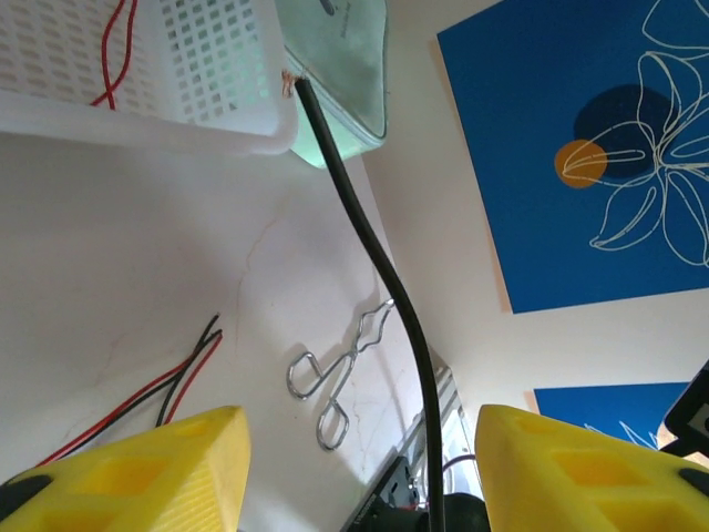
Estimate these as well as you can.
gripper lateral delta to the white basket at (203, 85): 12.5 cm left
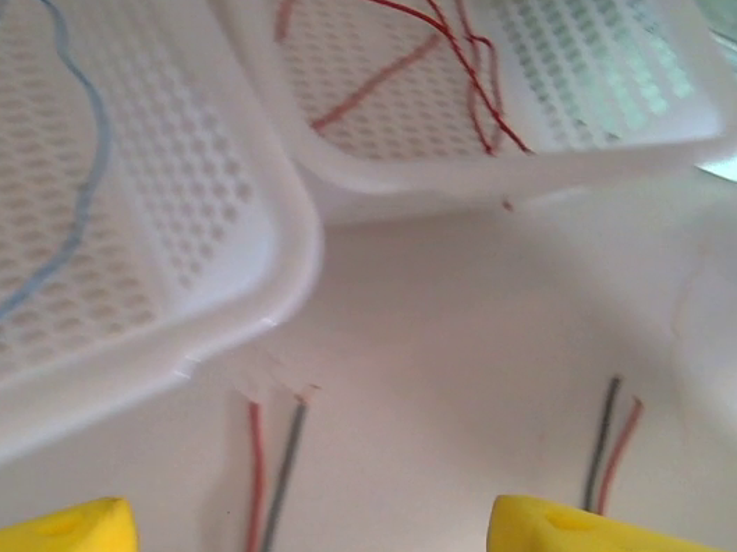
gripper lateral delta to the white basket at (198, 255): 4.8 cm left
